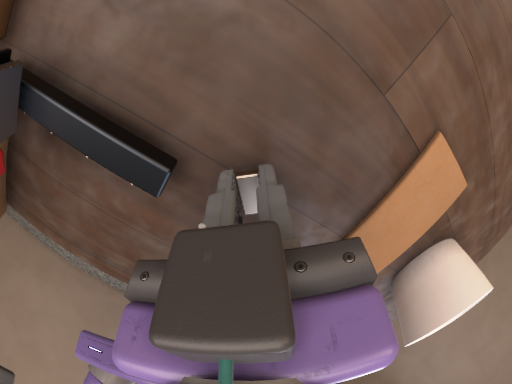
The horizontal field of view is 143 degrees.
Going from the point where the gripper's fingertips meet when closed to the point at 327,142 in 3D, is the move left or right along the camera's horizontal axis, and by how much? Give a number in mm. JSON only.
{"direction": "right", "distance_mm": 58}

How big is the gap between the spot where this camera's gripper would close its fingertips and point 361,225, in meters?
0.124

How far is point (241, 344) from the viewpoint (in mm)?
30

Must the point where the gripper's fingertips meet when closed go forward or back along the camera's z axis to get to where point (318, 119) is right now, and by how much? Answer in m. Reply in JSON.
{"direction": "back", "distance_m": 0.025}

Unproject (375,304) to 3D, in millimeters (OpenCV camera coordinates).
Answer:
(36, 34, 48)

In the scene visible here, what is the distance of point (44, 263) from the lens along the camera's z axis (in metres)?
1.394

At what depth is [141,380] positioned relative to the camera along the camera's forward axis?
26.5 centimetres

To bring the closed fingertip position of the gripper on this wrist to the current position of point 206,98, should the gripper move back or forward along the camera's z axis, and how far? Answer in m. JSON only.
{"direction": "back", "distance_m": 0.036}

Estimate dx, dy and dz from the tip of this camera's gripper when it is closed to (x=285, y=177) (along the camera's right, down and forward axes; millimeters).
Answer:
(29, -4, 3)

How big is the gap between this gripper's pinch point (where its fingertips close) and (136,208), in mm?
114

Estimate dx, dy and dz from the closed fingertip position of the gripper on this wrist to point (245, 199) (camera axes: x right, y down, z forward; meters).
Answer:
(-0.003, 0.013, 0.000)

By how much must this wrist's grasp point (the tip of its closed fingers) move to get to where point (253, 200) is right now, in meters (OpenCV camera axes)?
(0.003, 0.014, 0.001)

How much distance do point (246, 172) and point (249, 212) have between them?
0.035m

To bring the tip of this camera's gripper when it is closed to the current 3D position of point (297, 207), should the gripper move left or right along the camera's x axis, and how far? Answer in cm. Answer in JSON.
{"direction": "right", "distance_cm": 4.2}

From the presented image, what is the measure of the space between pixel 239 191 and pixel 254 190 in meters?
0.011

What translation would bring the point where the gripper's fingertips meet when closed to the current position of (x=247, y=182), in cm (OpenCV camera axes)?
(-0.1, 0.1, -0.9)

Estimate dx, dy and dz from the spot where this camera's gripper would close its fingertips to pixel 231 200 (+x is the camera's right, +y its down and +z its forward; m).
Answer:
(-0.009, 0.012, -0.038)

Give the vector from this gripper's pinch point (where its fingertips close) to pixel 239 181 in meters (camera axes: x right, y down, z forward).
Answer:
(-0.007, 0.000, -0.010)

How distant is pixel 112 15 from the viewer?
0.254ft
